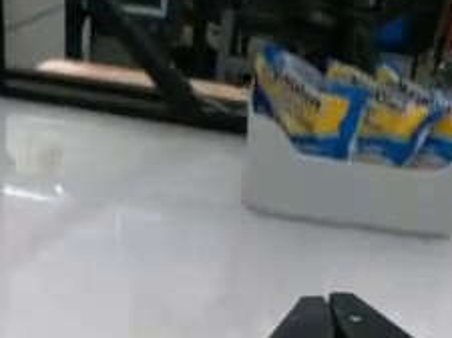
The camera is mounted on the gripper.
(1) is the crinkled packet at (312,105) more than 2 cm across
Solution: Yes.
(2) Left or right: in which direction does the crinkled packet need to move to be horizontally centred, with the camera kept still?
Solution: Left.
